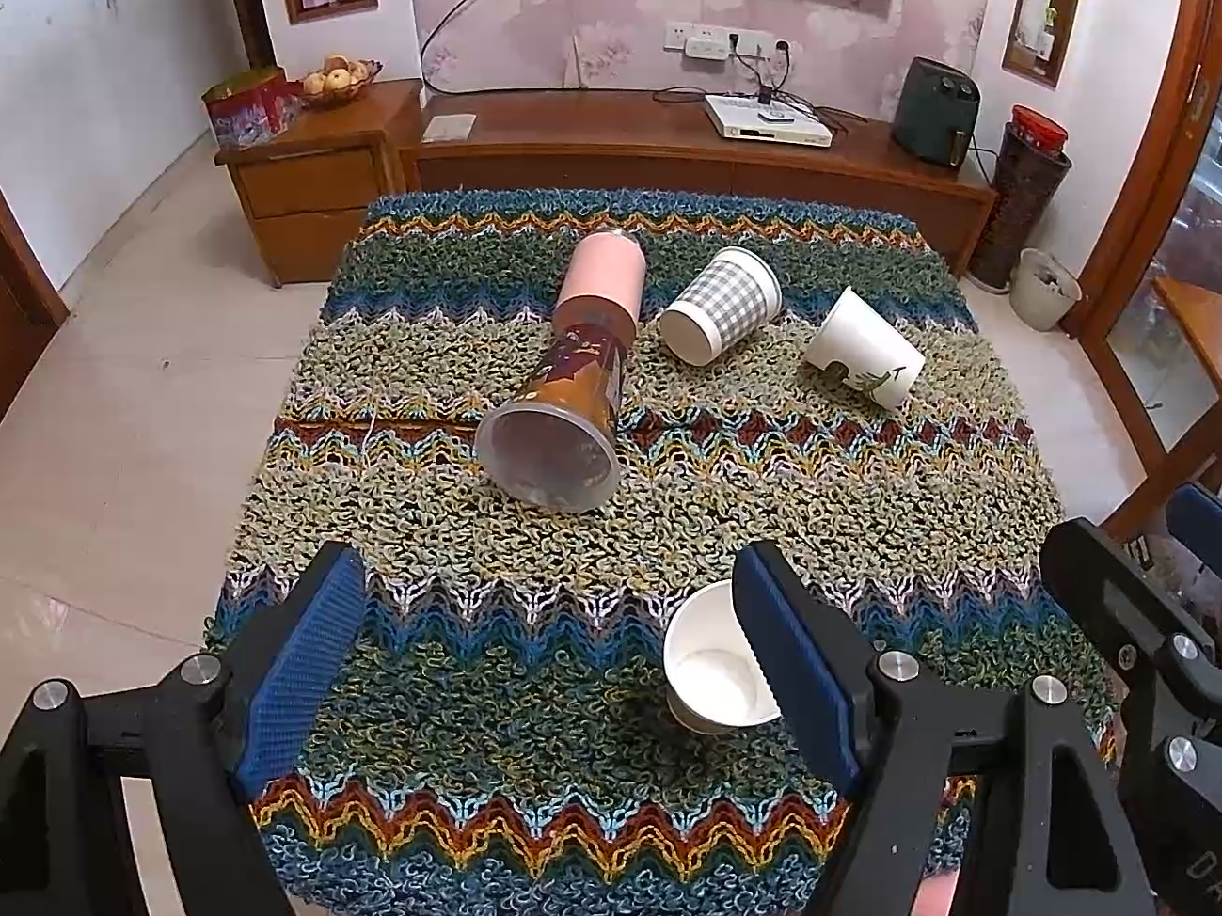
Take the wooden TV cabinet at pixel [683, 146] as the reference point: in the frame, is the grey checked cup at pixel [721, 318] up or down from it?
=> down
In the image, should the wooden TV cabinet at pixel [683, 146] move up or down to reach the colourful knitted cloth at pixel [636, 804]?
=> down
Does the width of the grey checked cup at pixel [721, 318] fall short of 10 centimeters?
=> yes
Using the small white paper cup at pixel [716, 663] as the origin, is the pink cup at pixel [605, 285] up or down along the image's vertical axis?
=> up
